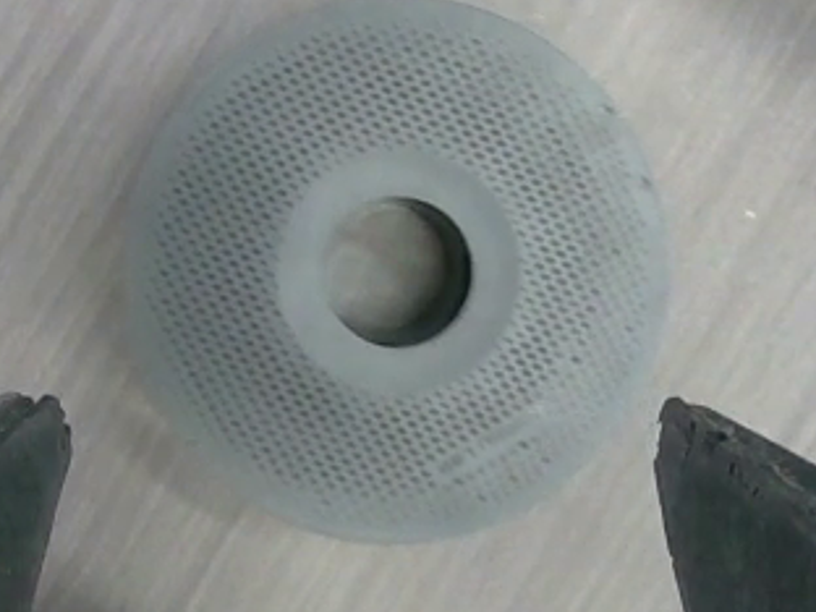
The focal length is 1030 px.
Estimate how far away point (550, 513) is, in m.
0.450
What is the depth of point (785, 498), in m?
0.103
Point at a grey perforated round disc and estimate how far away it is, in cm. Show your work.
Pixel: (425, 103)
Endpoints: (129, 269), (663, 269)
Span in the image = 663 - 129 = 534 px
True span ≈ 19.4 cm
Depth = focal length * true span / span in the image = 1030 * 19.4 / 534 = 37.4 cm
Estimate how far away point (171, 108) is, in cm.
42.8
